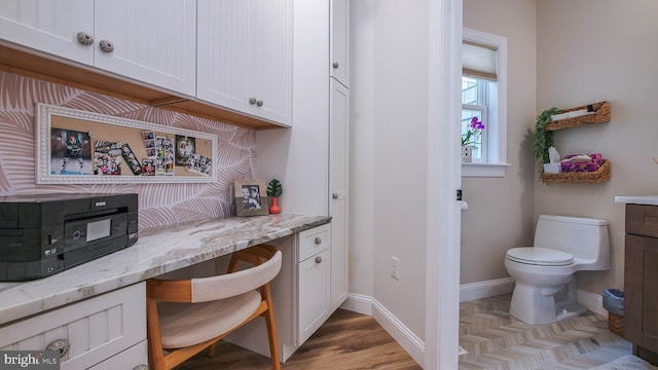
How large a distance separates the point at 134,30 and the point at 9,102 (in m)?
0.46

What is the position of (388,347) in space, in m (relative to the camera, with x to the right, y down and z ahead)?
(0.36, 0.99, 1.62)

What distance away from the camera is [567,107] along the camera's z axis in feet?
7.47

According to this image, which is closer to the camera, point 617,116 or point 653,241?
point 653,241

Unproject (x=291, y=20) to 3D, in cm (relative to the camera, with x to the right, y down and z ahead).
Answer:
(-25, -108, 176)

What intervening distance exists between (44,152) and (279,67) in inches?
45.8

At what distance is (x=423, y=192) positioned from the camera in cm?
149

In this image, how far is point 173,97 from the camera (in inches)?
46.1

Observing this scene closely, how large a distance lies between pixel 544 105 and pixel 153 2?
2973mm

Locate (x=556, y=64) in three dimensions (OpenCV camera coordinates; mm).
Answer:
(2000, -1061, 2352)

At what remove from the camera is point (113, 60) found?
86 cm

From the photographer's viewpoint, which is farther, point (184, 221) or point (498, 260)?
point (498, 260)

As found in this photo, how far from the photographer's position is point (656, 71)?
179 centimetres

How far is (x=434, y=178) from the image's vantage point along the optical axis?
138 cm

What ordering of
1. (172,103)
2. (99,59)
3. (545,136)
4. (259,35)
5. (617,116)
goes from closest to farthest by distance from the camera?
(99,59) → (172,103) → (259,35) → (617,116) → (545,136)

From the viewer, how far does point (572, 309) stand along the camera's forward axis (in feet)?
6.93

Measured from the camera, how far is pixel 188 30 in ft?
3.61

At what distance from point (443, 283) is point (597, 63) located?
2232mm

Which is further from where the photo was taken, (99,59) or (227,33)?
(227,33)

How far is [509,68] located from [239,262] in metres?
2.77

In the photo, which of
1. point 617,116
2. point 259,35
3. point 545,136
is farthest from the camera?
point 545,136

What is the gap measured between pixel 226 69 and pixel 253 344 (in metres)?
1.49

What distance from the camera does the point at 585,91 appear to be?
2.16m
